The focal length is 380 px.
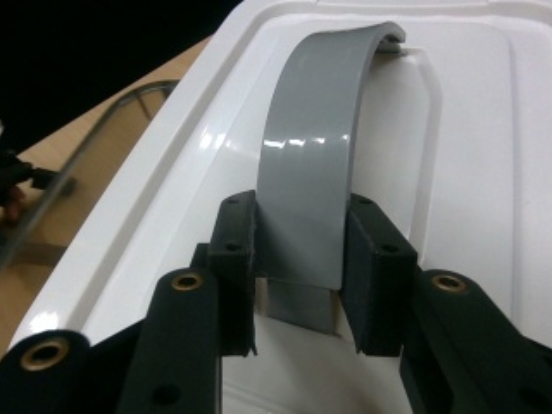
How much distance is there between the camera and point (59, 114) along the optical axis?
608 mm

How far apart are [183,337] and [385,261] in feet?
0.13

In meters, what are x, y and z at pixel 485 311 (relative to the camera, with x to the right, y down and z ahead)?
(0.035, 0.017, 0.063)

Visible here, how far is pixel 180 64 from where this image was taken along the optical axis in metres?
0.55

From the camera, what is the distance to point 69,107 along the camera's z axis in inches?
24.29

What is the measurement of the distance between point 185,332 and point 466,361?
1.61 inches

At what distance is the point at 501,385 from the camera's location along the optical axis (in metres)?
0.05

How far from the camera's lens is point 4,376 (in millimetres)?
50

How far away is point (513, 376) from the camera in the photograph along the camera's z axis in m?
0.05

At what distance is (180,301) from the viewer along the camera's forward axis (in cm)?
6.5

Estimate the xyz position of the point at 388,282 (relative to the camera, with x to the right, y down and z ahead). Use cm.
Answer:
(2.2, 1.4, 7.3)

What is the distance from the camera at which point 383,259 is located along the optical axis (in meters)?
0.07

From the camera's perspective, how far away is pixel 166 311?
0.203 feet

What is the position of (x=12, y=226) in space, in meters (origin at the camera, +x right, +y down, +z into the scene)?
(-0.271, 0.020, 0.372)

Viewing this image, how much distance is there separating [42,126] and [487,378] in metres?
0.70

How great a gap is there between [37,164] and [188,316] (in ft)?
1.58
